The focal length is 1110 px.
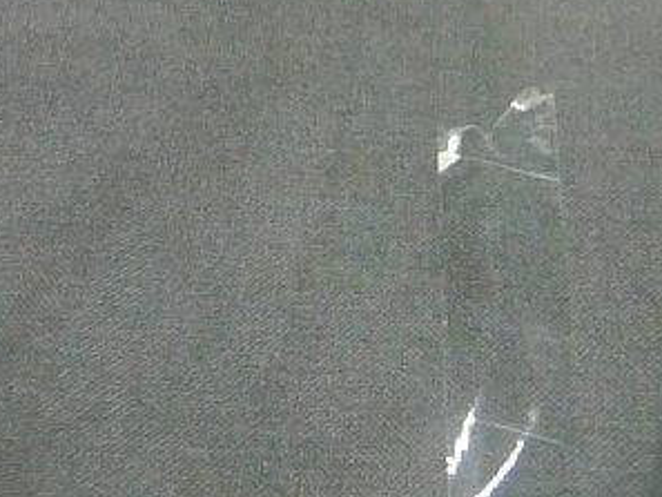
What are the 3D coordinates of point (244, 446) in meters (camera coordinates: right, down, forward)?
(-0.029, 0.065, 0.373)

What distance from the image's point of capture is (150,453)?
0.373m

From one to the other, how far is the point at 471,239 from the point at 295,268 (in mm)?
64

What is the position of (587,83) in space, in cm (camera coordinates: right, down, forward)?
(9.8, -6.3, 42.5)

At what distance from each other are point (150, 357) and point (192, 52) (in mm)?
125

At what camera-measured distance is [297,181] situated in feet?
1.349

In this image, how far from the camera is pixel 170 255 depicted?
0.401 metres

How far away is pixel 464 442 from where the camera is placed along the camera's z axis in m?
0.373

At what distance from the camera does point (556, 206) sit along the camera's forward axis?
40.5 cm

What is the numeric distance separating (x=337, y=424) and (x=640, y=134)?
0.157 metres

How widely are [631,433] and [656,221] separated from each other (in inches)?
3.07

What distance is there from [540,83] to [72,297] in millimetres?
192

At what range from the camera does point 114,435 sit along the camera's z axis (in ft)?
1.232

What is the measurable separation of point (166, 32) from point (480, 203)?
142mm

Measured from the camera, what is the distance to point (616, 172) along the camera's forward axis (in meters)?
0.410

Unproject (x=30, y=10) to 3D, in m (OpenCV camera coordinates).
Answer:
(-0.122, -0.096, 0.444)

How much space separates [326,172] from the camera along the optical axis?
0.412m

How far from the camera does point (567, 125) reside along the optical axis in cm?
41.8
